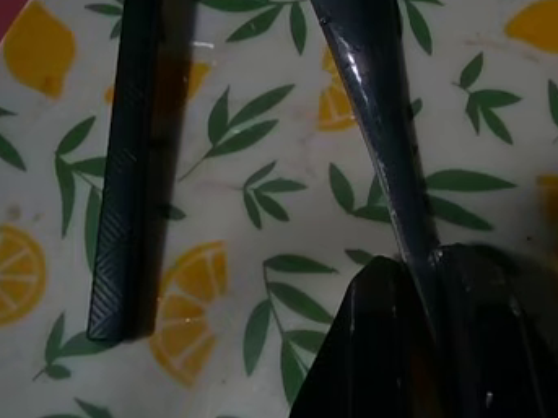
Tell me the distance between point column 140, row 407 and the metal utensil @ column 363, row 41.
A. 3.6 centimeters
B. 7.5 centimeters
B. 7.5 centimeters
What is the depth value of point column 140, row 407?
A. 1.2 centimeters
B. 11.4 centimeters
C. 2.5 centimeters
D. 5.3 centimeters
B. 11.4 centimeters
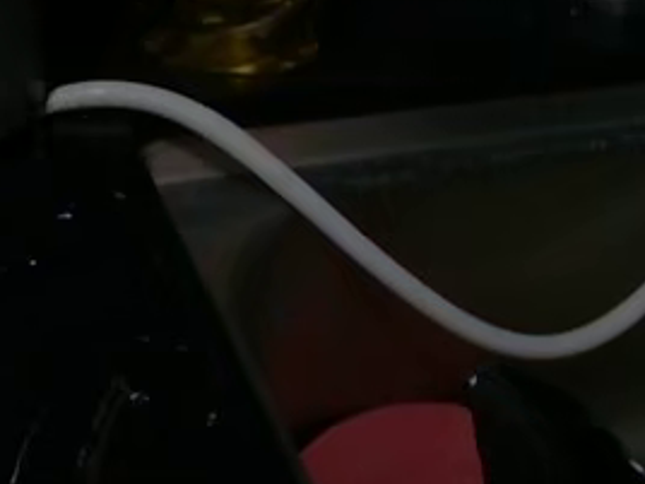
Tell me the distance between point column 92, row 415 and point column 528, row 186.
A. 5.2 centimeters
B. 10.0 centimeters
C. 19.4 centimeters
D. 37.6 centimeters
D. 37.6 centimeters
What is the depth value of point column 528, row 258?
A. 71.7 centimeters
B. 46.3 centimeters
B. 46.3 centimeters
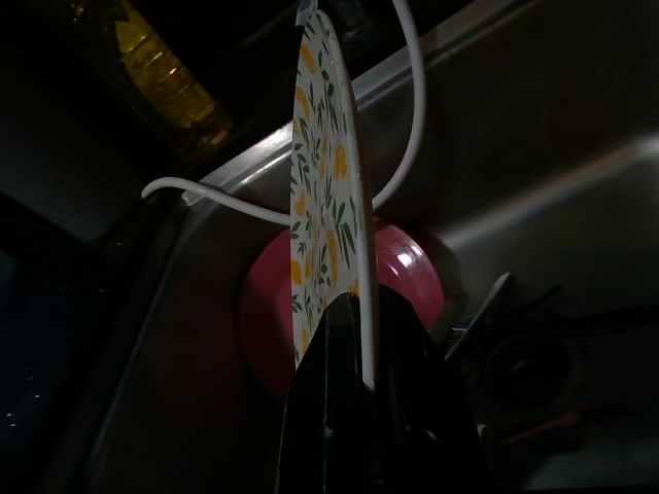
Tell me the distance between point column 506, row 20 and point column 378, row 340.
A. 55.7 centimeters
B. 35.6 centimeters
B. 35.6 centimeters
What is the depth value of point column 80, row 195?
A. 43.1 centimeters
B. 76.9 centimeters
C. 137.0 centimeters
A. 43.1 centimeters
